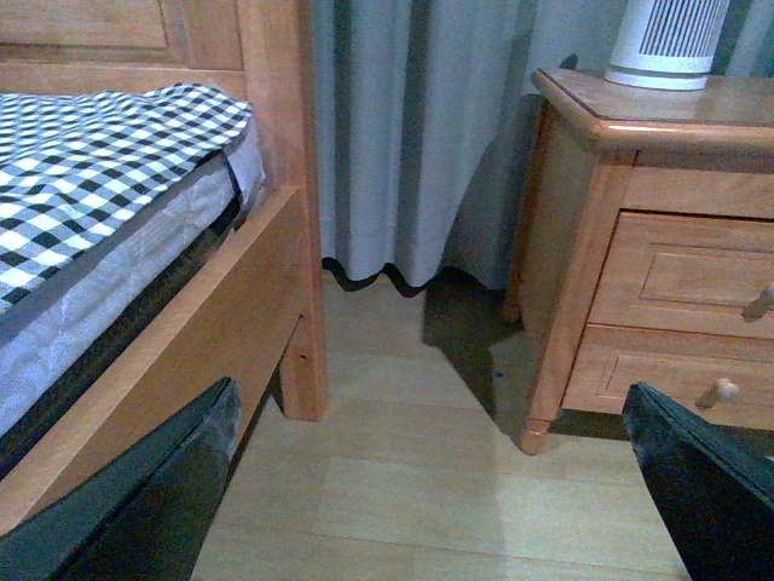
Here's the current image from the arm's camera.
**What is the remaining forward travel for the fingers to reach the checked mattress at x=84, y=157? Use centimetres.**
24.2 centimetres

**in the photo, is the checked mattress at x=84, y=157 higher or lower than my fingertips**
higher

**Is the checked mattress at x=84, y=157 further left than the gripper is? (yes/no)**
yes

